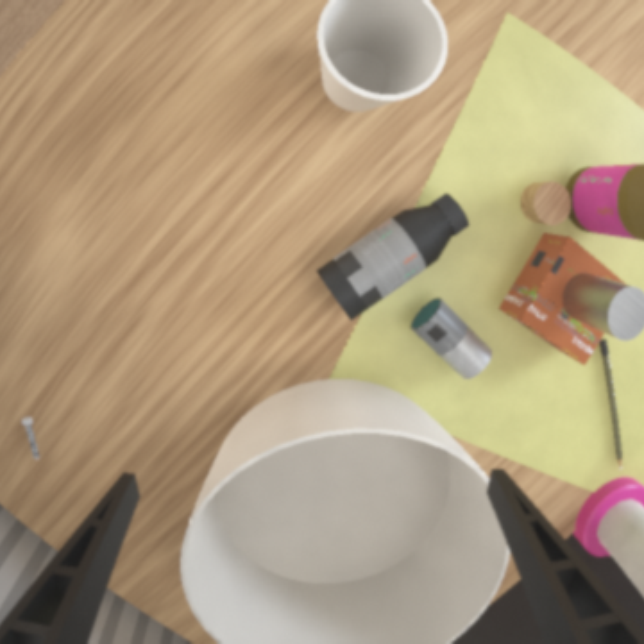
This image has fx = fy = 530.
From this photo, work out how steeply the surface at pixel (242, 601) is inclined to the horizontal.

85 degrees

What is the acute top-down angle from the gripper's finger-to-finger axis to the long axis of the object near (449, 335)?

43 degrees

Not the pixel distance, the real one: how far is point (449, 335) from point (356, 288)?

0.083 m

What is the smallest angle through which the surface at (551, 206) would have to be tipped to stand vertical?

90 degrees

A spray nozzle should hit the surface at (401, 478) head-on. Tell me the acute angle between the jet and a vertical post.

0 degrees

